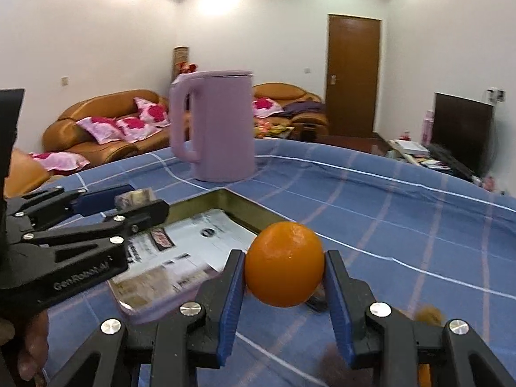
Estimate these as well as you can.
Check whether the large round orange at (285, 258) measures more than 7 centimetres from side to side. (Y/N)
N
